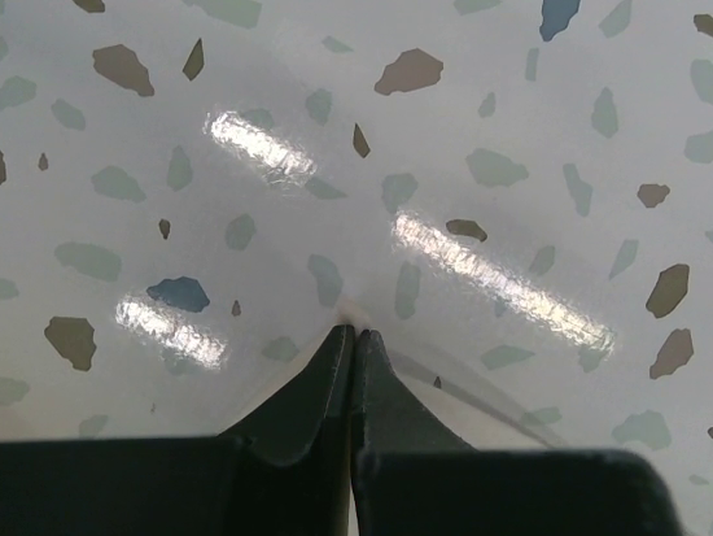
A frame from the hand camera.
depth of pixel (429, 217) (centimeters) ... 17
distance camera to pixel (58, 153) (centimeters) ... 16
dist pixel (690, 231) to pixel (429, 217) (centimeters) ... 9
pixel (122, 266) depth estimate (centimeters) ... 17
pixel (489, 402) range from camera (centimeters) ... 17
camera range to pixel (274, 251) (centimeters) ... 17
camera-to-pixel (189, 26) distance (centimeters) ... 16
